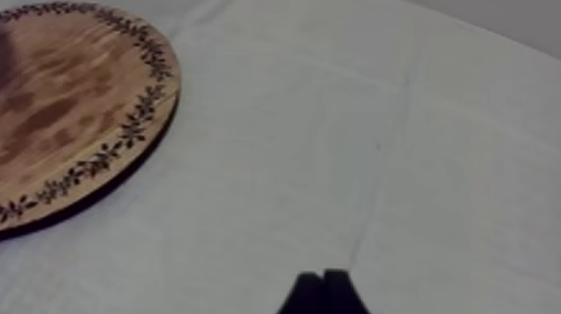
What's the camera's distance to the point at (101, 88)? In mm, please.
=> 388
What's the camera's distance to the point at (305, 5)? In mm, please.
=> 543
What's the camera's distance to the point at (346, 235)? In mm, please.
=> 328
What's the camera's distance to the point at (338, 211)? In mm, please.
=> 342
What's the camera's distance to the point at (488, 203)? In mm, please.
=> 367
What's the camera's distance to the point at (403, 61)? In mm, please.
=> 491
